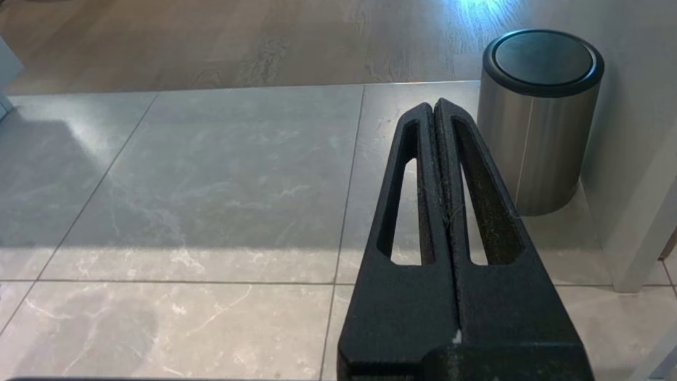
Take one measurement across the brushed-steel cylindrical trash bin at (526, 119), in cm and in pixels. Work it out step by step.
Physical size ≈ 19.6 cm
Edge pixels: (478, 109), (588, 133)
Apparent size = √((588 − 478)² + (133 − 109)²) = 113 px
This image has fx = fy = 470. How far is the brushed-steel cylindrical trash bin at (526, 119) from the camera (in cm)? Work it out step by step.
Distance from the camera = focal length × physical size / apparent size = 470 × 19.6 / 113 = 81.5 cm
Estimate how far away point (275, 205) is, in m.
0.99
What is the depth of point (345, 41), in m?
1.42
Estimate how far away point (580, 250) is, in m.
0.86
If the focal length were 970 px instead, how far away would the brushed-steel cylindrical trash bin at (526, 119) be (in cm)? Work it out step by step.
Distance from the camera = focal length × physical size / apparent size = 970 × 19.6 / 113 = 168.2 cm
